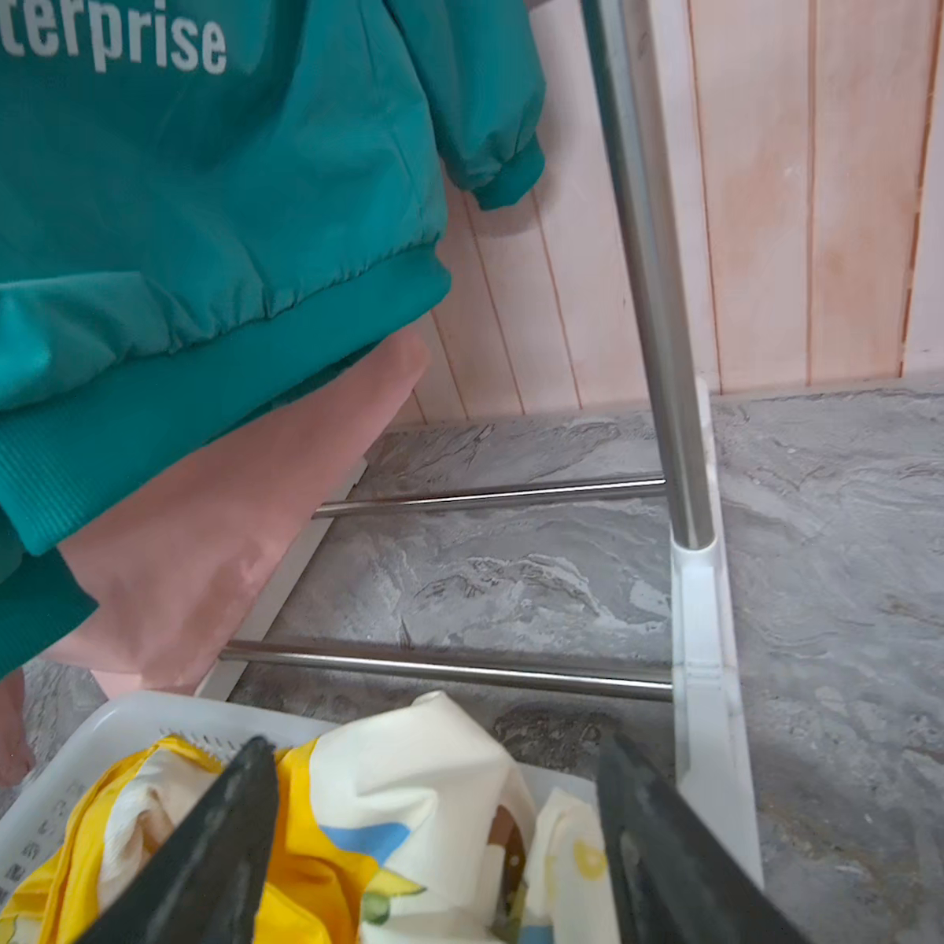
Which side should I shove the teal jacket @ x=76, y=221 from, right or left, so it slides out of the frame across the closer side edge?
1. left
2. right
2
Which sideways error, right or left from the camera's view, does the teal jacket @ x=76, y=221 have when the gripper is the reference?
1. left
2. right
1
